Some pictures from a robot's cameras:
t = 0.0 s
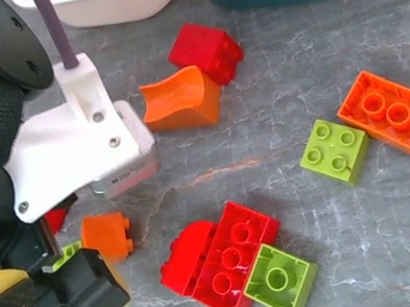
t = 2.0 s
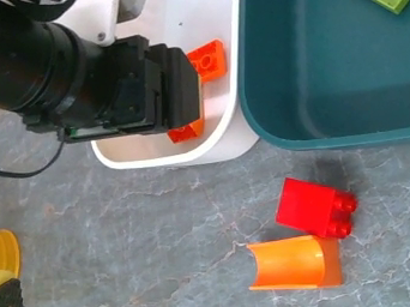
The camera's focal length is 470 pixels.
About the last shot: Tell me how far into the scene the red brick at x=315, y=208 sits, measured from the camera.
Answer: 30.2 cm
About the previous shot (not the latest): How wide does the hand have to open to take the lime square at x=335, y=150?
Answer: 3.5 cm
